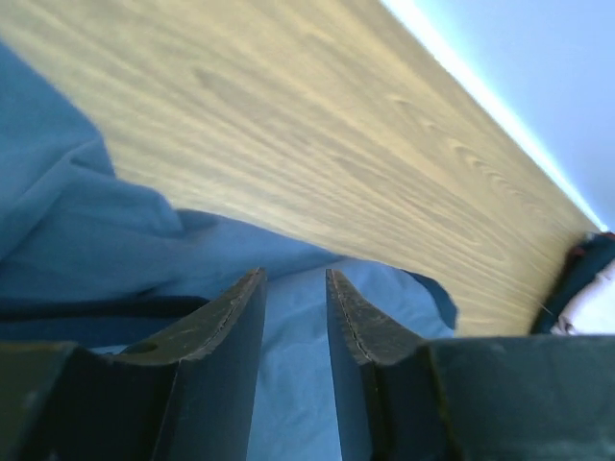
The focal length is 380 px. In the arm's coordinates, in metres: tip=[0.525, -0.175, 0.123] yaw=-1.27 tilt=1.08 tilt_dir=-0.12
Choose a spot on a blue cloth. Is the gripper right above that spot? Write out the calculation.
Blue cloth: pixel (88, 235)
Going straight down, the gripper lands at: (216, 270)
Gap right in the picture: about -0.063 m
Gap up in the picture: about 0.017 m
Picture right, in the arm's axes = (cos(yaw), sin(yaw)) = (cos(-1.27), sin(-1.27)) = (0.296, -0.955)
Picture up, in the arm's axes = (-sin(yaw), cos(yaw)) = (0.955, 0.296)
Move = gap right * picture right + gap up * picture up = -0.063 * (0.296, -0.955) + 0.017 * (0.955, 0.296) = (-0.002, 0.065) m
New position = tip + move = (0.525, -0.175) + (-0.002, 0.065) = (0.523, -0.110) m
Distance to move = sqrt((-0.002)^2 + 0.065^2) = 0.065 m
Lined up (within 0.02 m)? 0.065 >= 0.02, so no
